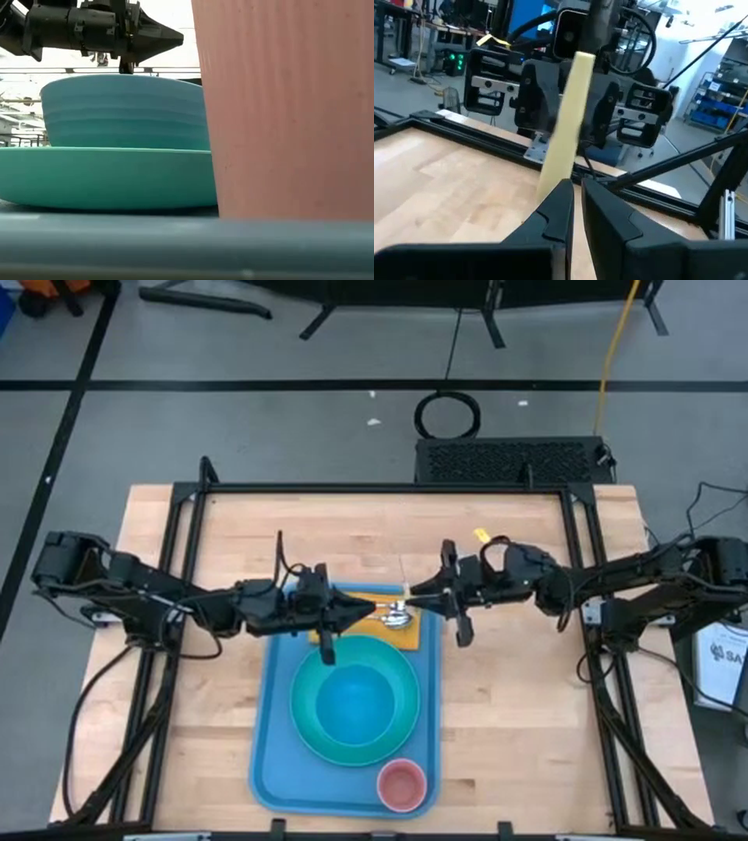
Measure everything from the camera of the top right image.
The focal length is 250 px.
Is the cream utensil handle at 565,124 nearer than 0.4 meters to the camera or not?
Yep
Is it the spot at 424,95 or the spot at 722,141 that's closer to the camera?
The spot at 722,141
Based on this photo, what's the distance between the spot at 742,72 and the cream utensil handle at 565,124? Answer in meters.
5.52 meters
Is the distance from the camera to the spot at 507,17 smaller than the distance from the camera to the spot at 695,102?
Yep
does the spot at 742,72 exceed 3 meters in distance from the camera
Yep
